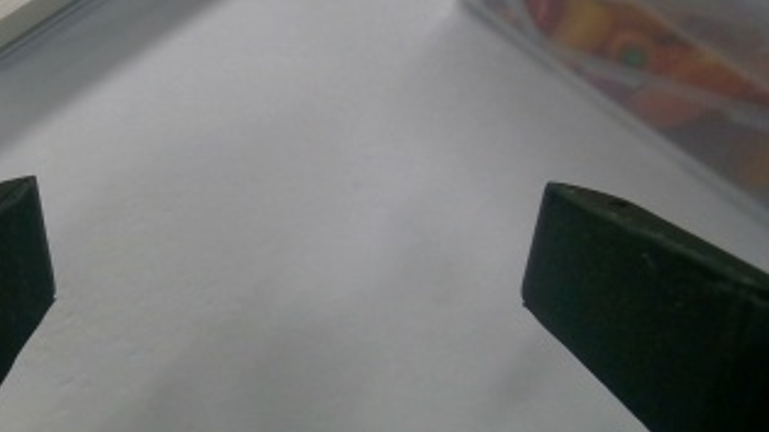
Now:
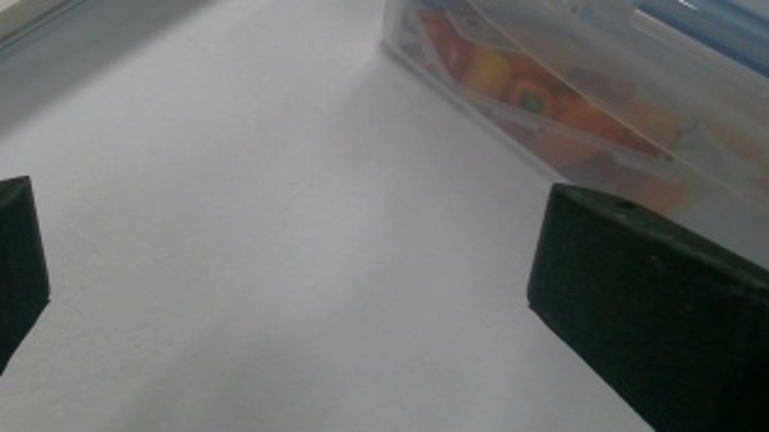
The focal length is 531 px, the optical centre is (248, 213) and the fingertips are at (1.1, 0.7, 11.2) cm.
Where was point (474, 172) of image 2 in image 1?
[562, 133]
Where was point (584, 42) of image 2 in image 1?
out of view
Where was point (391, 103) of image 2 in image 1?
[470, 62]
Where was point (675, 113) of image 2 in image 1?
out of view
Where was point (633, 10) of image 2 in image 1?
out of view
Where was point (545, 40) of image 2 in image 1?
out of view
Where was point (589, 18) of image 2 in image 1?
out of view
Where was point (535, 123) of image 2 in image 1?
[635, 79]
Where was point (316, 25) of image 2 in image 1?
out of view
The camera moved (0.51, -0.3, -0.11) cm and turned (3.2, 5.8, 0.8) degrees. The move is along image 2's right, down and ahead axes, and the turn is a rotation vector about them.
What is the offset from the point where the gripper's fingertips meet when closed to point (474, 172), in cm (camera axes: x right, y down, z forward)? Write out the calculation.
Match in image 1: (562, 133)
Lens distortion: small
With the camera's turn undone = (562, 133) rotated by (-3.2, -5.8, -0.8) degrees = (491, 163)
Parallax in x = 491 − 474 = 17 px
Pixels from centre = 491 − 248 = 243 px
Depth = (focal length × move right − pixels from centre × move ahead) ÷ parallax = (531 × 0.51 − 243 × (-0.11)) ÷ 17 = (270.81 − (-26.73)) ÷ 17 = 297.54 ÷ 17 = 17.5 cm
Right of the camera = (x − centre x) × depth ÷ focal length = (474 − 248) × 17.5 ÷ 531 = 7.4 cm
Down from the camera = (y − centre y) × depth ÷ focal length = (172 − 213) × 17.5 ÷ 531 = -1.4 cm
From the fingertips = (right, down, depth) − fingertips = (7.4, -1.4, 17.5) − (1.1, 0.7, 11.2) = (6.3, -2.1, 6.3) cm
If I closed now, would that point be between the fingertips? no
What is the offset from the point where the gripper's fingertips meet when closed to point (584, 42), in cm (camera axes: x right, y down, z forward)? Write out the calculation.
Match in image 1: out of view, so can't triangulate
Depth ≈ 13.4 cm
Right of the camera = (x − centre x) × depth ÷ focal length = (584 − 248) × 13.4 ÷ 531 = 8.5 cm
Down from the camera = (y − centre y) × depth ÷ focal length = (42 − 213) × 13.4 ÷ 531 = -4.3 cm
From the fingertips = (right, down, depth) − fingertips = (8.5, -4.3, 13.4) − (1.1, 0.7, 11.2) = (7.4, -5.0, 2.2) cm
If I closed now, would that point be between the fingertips? no
